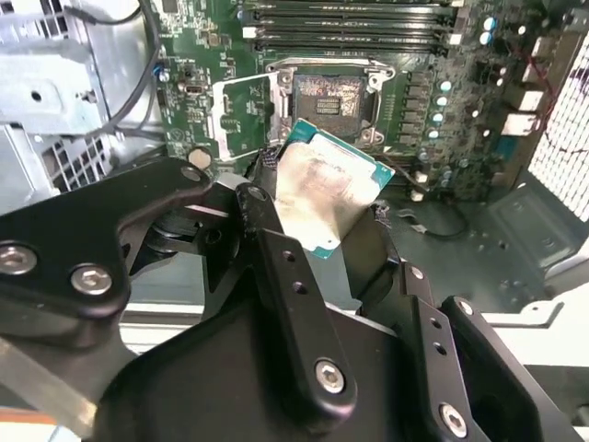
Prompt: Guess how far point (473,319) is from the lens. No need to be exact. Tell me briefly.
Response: Roughly 11 cm from the viewpoint.

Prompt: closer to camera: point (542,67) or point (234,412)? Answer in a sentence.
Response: Point (234,412) is closer.

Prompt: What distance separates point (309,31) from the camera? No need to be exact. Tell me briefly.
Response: 27 cm, roughly.

